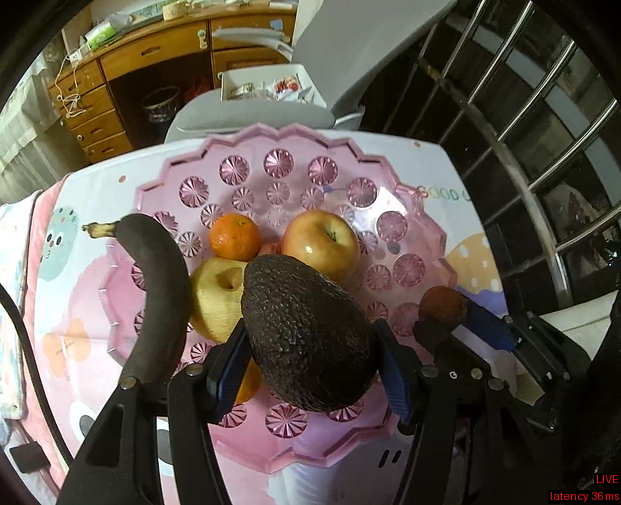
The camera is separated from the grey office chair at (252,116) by 27 cm.
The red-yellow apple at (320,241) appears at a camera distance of 17 cm.
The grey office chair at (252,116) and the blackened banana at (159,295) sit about 26 cm from each other.
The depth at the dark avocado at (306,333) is 8 cm.
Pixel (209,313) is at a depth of 14 cm.
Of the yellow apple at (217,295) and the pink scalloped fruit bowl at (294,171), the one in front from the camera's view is the yellow apple.
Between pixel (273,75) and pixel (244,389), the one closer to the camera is pixel (244,389).
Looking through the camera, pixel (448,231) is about 27 cm away.
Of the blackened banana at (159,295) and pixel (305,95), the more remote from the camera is pixel (305,95).
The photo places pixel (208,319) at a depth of 14 cm.
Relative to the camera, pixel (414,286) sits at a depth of 19 cm.
